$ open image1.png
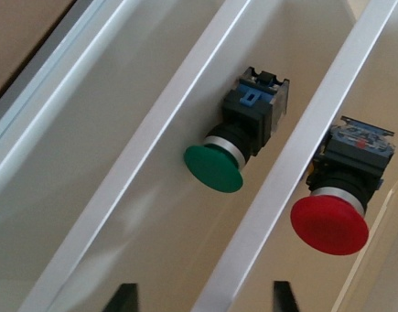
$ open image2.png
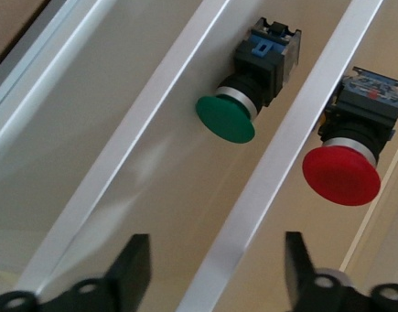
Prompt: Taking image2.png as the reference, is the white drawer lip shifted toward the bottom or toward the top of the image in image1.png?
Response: toward the bottom

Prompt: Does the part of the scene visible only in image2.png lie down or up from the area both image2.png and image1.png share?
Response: down

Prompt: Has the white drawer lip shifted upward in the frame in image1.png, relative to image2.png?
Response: no

